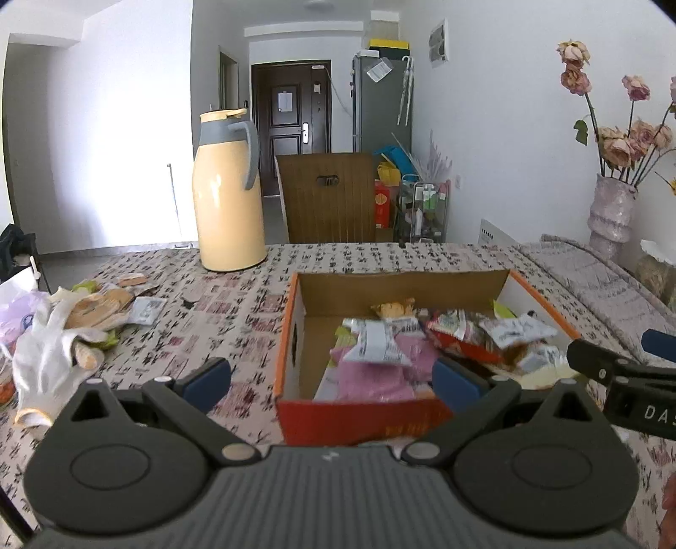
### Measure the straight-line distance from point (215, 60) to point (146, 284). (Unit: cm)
around 320.1cm

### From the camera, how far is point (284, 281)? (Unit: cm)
around 55.9cm

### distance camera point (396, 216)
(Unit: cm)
around 219.8cm

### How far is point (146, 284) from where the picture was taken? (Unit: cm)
around 53.2cm

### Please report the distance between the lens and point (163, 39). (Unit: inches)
around 73.0in

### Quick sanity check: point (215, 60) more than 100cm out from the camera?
yes

